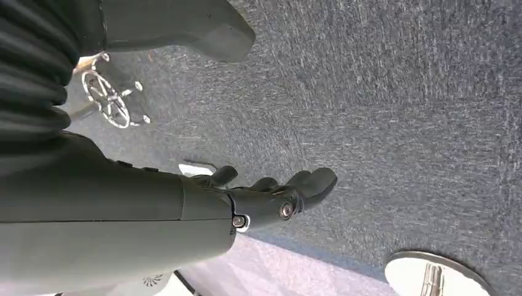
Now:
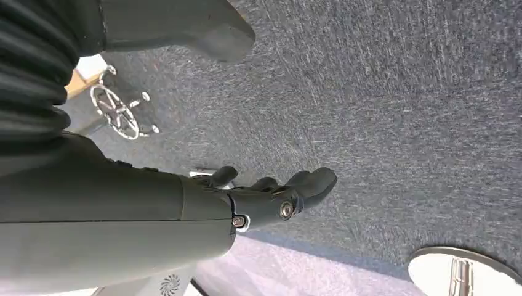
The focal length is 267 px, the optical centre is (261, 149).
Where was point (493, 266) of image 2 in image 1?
[463, 272]
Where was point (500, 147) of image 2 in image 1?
[476, 162]
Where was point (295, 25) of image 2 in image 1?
[292, 30]
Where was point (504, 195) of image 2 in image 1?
[477, 207]
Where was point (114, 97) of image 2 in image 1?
[106, 84]
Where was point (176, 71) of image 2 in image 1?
[171, 63]
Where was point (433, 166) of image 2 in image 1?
[414, 175]
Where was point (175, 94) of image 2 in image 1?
[169, 86]
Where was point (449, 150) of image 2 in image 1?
[430, 161]
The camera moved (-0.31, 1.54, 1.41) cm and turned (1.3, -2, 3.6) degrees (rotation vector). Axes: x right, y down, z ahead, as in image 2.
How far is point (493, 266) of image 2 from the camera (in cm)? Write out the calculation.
In image 1: (463, 272)
Lens distortion: small
Without the rotation = (463, 272) rotated by (-1.3, 2, -3.6) degrees = (488, 269)
Disparity in x = 488 − 493 = -5 px, too small to triangulate
Depth ≈ 75.6 cm
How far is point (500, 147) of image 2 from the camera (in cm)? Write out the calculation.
In image 1: (476, 162)
Lens distortion: small
Without the rotation = (476, 162) rotated by (-1.3, 2, -3.6) degrees = (493, 154)
Disparity in x = 493 − 500 = -7 px, too small to triangulate
Depth ≈ 57.3 cm
